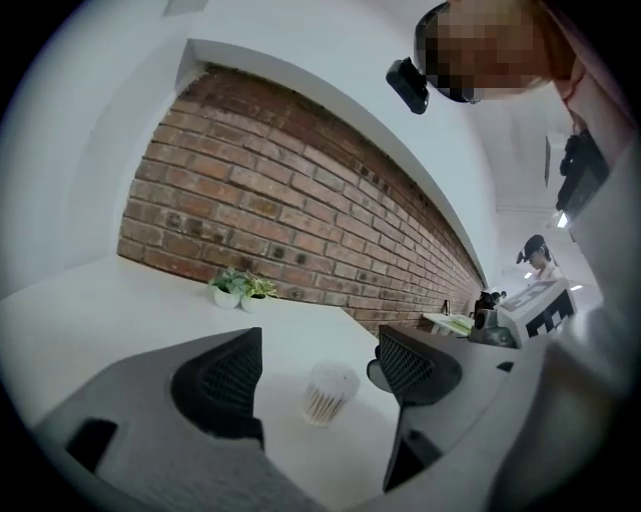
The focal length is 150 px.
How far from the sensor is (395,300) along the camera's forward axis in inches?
30.47

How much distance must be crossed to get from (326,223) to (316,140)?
0.991ft

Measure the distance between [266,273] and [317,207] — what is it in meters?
0.274

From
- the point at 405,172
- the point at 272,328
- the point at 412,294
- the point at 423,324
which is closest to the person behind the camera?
the point at 272,328

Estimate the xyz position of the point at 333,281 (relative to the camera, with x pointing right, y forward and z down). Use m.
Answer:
(0.044, 0.568, 0.103)

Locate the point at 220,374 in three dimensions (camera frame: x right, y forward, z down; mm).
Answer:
(-44, 48, 53)

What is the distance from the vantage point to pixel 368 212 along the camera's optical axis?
1.959ft

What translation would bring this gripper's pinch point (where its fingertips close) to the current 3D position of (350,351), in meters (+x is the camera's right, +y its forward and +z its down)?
(0.058, 0.199, 0.170)

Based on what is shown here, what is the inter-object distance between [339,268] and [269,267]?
25.5cm

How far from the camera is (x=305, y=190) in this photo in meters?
0.471

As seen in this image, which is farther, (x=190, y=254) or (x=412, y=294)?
(x=412, y=294)

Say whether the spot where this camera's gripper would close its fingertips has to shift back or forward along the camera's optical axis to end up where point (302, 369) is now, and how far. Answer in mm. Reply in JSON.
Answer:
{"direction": "forward", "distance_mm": 107}

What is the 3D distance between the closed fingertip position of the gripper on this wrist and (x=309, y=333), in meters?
0.269

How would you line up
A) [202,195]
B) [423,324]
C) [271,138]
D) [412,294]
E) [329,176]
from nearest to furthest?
[202,195], [271,138], [329,176], [412,294], [423,324]

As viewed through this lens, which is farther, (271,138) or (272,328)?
(271,138)

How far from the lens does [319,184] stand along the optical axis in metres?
0.489

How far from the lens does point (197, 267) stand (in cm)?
36.1

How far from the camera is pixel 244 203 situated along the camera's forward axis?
0.397m

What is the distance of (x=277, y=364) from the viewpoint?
0.687 ft

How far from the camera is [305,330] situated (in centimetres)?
34.6

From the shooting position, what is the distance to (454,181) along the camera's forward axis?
0.665 meters

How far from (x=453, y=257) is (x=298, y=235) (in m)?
1.436

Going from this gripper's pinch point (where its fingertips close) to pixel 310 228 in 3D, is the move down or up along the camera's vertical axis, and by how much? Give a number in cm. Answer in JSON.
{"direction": "up", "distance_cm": 14.0}

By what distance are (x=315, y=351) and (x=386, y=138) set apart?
702mm

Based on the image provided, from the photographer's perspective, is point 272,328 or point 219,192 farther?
point 219,192

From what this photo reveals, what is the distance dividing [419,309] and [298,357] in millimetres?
1039

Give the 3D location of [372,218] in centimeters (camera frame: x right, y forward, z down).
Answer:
(21.4, 61.2, -15.3)
